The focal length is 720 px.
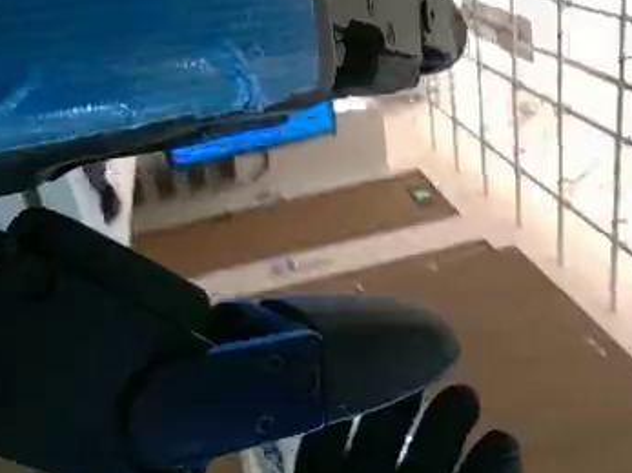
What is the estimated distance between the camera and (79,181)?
1.157 meters

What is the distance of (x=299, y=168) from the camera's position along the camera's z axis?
4.774m

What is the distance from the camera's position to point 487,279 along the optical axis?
3612 mm

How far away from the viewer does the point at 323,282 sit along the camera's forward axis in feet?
12.149

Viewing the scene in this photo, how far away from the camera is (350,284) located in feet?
11.993

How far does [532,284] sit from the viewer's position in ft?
11.582

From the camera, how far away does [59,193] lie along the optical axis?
1.104m
